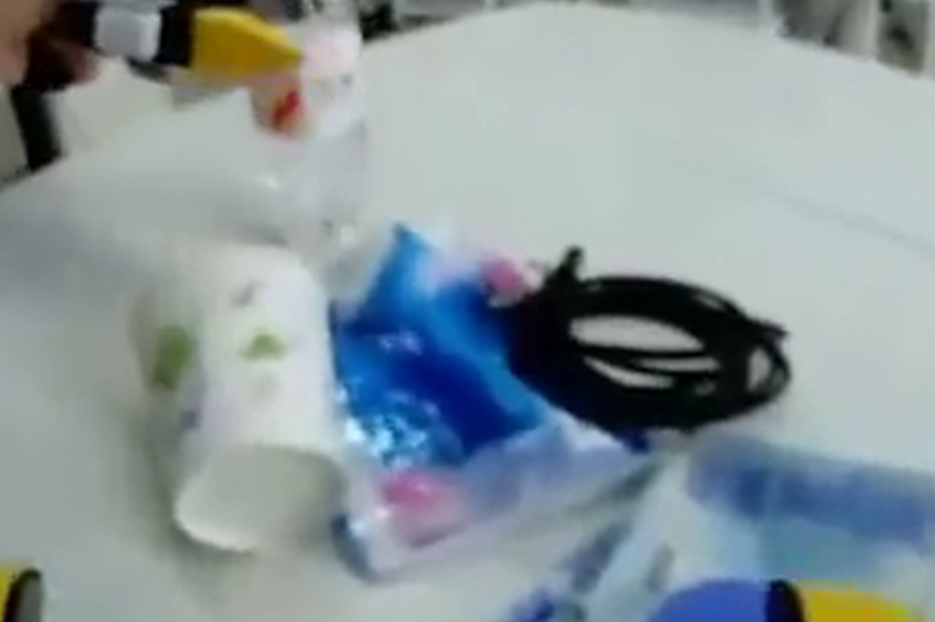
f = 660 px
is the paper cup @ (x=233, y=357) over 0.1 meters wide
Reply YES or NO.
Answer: NO
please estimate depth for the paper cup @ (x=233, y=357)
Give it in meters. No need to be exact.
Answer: Approx. 0.19 meters
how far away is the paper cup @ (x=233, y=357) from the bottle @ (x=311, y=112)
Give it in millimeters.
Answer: Approx. 168 millimeters
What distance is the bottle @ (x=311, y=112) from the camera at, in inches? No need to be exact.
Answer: Approx. 12 inches
